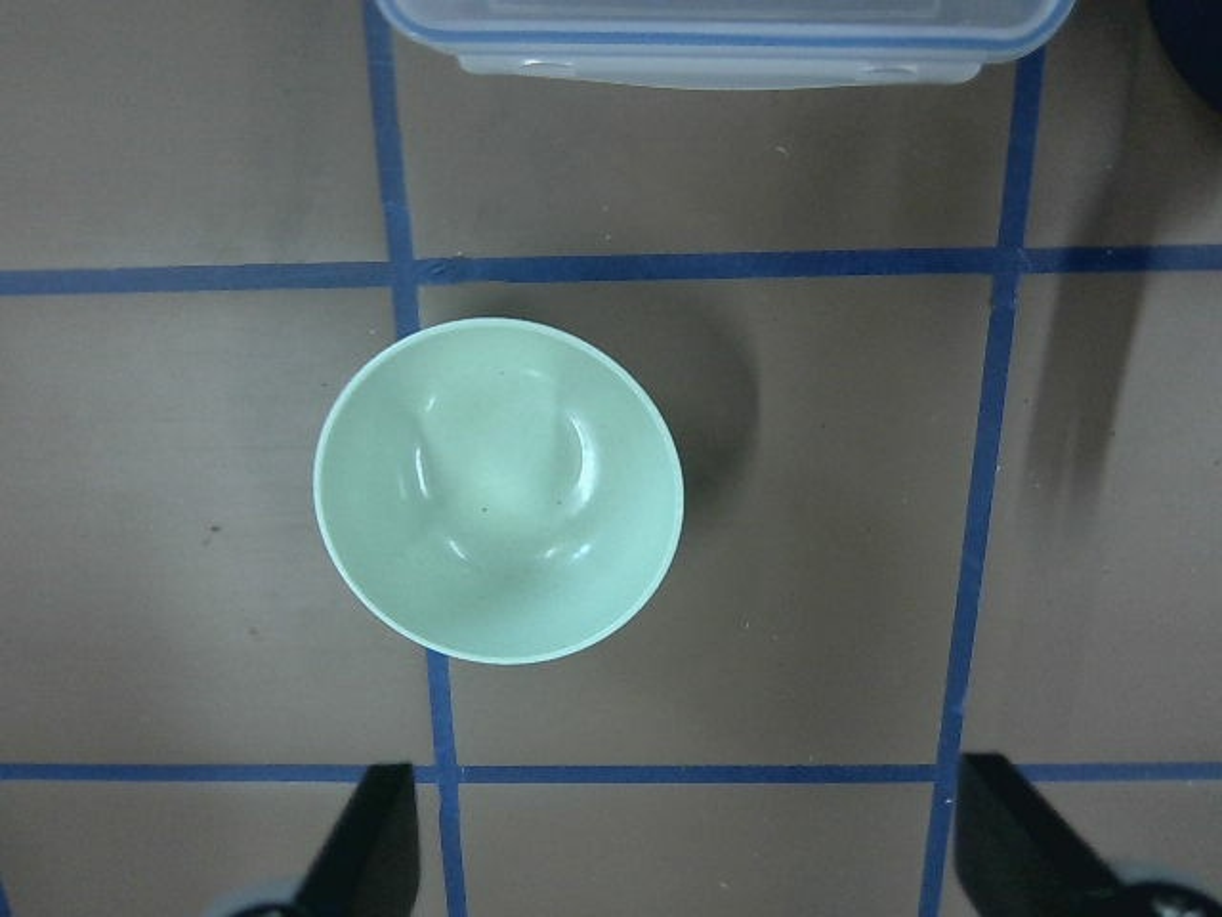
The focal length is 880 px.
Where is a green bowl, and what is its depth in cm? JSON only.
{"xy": [499, 478], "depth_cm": 37.4}
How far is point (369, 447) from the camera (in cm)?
34.3
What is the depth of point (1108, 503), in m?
0.373
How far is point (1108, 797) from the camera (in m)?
0.421
